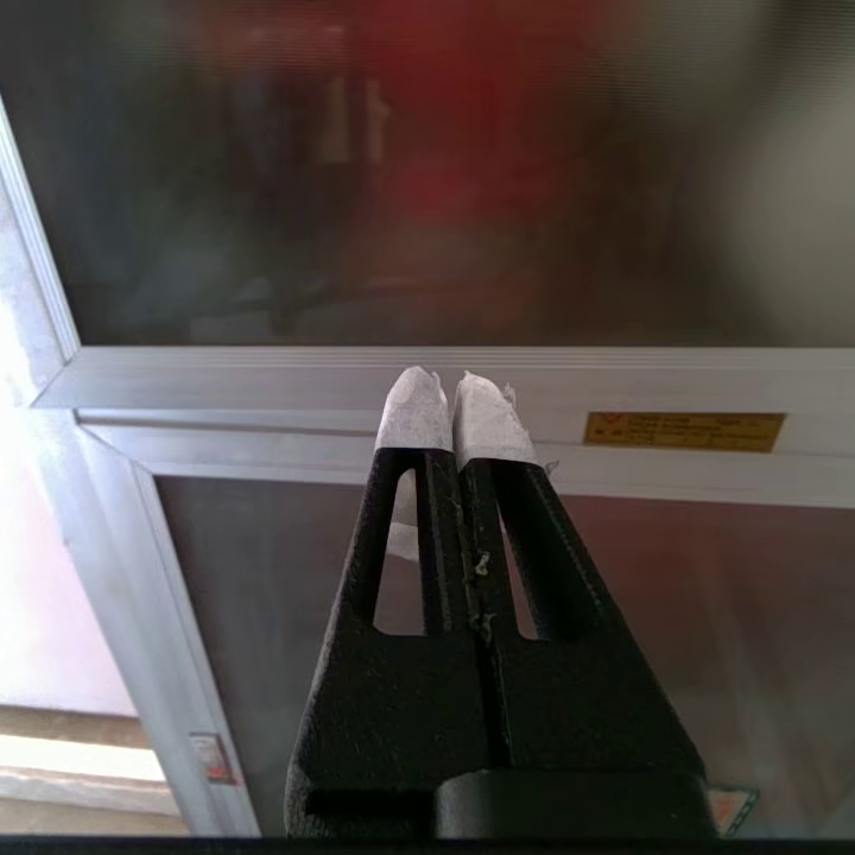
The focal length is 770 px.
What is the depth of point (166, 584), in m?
0.475
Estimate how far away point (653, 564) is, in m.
0.421
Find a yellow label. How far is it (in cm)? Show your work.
Position in the image: (682, 429)
Endpoints: (584, 431), (779, 433)
Size in pixels = sqrt((779 - 584)^2 + (433 - 431)^2) = 195 px
Real size: about 8.7 cm
Depth = focal length * real size / size in pixels = 770 * 8.7 / 195 = 34.4 cm
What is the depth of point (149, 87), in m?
0.299
